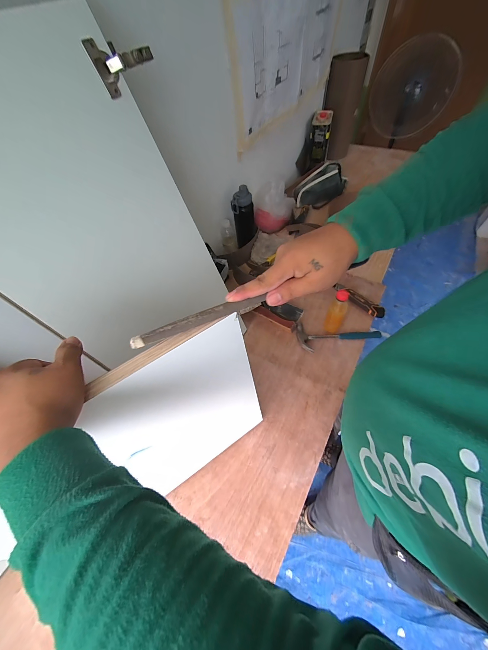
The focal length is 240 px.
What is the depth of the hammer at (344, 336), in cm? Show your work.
Opposite edges: (294, 328), (382, 337)
Actual size across the line of sight ~ 29.1 cm
Size in the image = sqrt((382 - 294)**2 + (337 - 328)**2) = 88 px
Distance from the camera = focal length * actual size / size in the image = 240 * 29.1 / 88 = 79.4 cm
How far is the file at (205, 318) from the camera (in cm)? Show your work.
Opposite edges: (130, 343), (265, 297)
Actual size across the line of sight ~ 16.3 cm
Size in the image = sqrt((265 - 130)**2 + (343 - 297)**2) = 143 px
Distance from the camera = focal length * actual size / size in the image = 240 * 16.3 / 143 = 27.4 cm
